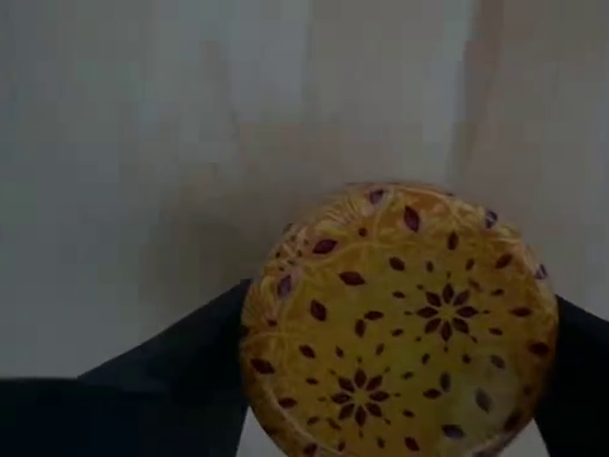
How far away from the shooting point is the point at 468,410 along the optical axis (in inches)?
2.98

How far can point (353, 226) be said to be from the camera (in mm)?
76

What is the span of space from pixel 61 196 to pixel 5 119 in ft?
0.081

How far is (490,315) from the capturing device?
0.244ft

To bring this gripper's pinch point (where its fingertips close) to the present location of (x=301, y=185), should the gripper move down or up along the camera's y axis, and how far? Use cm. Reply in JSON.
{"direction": "up", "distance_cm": 3.1}

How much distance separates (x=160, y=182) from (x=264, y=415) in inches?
2.88

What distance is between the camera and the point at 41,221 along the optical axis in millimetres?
125

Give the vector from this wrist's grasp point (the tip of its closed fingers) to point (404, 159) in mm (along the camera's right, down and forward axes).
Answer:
(8, -39, 11)

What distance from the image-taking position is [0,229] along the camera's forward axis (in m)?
0.126

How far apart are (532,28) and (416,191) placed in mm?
76

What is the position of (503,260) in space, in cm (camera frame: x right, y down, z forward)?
(3.7, 0.6, 7.3)

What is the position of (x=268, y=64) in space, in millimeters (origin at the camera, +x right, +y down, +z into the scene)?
(-10, -46, 116)

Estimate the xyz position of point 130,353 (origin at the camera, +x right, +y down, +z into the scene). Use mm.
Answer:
(-28, 20, 70)

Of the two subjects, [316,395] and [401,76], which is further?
[401,76]

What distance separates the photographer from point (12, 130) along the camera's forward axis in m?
0.122

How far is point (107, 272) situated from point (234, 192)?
45 millimetres

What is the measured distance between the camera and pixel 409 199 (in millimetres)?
74

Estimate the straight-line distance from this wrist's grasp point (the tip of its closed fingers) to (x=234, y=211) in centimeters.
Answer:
5.0

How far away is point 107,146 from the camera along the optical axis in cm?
12.1

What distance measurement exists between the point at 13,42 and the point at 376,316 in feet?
0.394

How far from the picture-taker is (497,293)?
0.074 metres

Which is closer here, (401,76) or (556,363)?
(556,363)

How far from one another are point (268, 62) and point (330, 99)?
0.020m

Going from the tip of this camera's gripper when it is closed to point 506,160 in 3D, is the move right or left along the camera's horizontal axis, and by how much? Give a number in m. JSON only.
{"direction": "right", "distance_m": 0.039}

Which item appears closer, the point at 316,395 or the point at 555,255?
the point at 316,395
